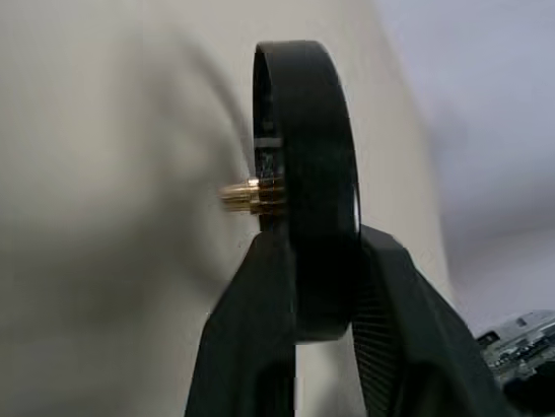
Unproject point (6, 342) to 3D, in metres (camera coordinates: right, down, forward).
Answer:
(-0.053, 0.027, 0.078)

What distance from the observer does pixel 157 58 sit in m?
0.139

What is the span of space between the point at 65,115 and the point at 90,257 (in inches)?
1.45

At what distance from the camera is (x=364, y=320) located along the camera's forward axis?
0.253 ft

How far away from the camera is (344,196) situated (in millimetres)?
78

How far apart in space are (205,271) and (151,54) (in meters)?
0.077

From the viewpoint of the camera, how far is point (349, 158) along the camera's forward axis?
8.0 cm

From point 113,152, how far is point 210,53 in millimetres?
81

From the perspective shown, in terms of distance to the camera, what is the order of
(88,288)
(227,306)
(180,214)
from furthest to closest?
(180,214), (88,288), (227,306)

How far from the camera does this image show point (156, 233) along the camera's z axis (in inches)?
4.60

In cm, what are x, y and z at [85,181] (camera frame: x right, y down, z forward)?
(-4.9, -0.7, 10.0)

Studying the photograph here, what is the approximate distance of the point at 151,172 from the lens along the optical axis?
12.3 centimetres

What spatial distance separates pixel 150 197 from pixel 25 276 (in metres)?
0.043

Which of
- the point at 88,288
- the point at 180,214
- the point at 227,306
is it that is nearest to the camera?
the point at 227,306

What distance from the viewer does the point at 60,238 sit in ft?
0.299

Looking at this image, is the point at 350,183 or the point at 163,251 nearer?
the point at 350,183

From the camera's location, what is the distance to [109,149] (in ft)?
0.359

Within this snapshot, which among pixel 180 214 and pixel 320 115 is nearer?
pixel 320 115

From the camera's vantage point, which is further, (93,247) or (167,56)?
(167,56)

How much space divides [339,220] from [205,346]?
0.110ft

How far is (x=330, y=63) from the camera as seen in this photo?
0.304ft

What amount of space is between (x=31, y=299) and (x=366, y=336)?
6.9 centimetres

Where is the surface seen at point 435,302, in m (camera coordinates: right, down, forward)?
(0.027, 0.016, 0.067)
